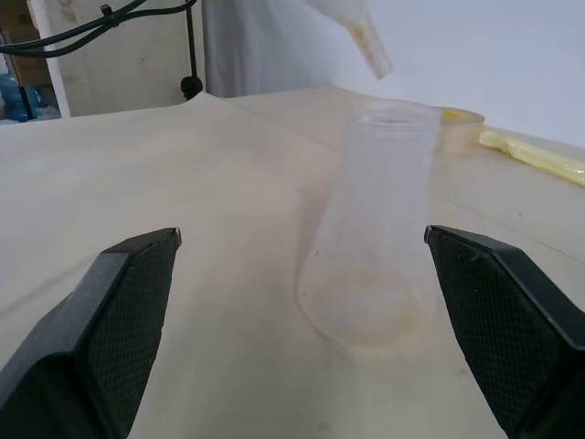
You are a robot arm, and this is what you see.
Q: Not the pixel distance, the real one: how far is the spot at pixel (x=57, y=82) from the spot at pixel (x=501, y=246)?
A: 111.8 centimetres
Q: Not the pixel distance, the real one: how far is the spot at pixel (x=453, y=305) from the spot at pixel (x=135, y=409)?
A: 7.4 centimetres
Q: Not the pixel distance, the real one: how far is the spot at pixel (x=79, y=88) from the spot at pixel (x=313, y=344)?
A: 102.4 centimetres
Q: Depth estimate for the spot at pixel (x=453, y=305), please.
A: 8.7 centimetres
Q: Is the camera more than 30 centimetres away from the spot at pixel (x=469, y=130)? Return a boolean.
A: True
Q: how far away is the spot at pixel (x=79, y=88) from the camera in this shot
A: 95.8 centimetres
